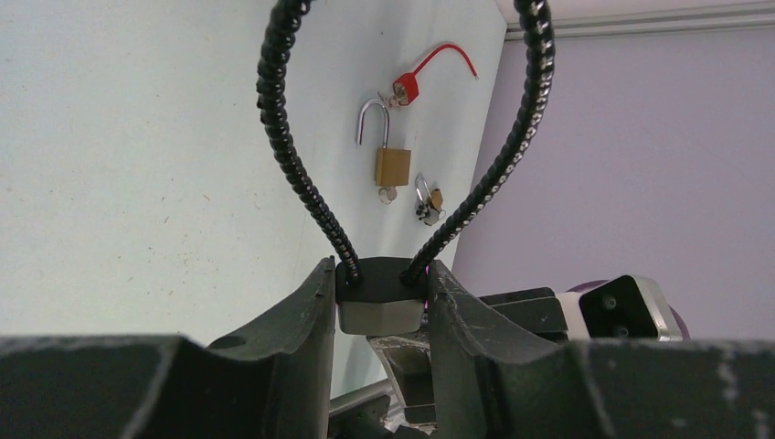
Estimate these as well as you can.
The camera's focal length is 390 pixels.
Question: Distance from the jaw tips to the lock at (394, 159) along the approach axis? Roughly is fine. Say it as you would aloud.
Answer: Thirty-two centimetres

